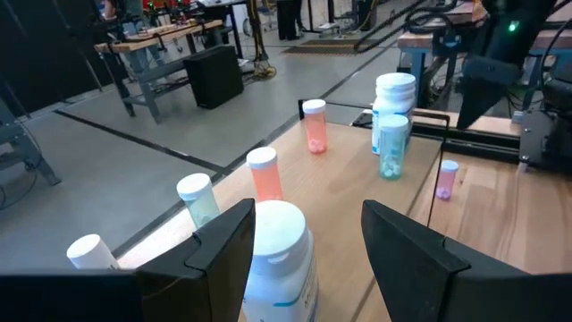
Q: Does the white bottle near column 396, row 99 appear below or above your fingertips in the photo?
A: The white bottle near column 396, row 99 appears above the fingertips in the photo.
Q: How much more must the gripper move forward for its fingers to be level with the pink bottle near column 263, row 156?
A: In the pointing direction, the distance still to close between the jaws and the pink bottle near column 263, row 156 is 13.7cm.
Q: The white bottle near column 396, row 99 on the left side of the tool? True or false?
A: false
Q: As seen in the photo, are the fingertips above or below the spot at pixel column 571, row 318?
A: The fingertips appear above the spot at pixel column 571, row 318 in the photo.
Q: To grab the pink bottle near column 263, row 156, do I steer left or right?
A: The side of the gripper that the pink bottle near column 263, row 156 is on is the left.
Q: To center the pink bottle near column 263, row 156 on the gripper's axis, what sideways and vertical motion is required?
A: In the gripper's frame, pointing the fingers straight at the pink bottle near column 263, row 156 calls for a shift of 3.1cm to the left and 2.3cm down.
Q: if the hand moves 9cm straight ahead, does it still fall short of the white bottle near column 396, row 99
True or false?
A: true
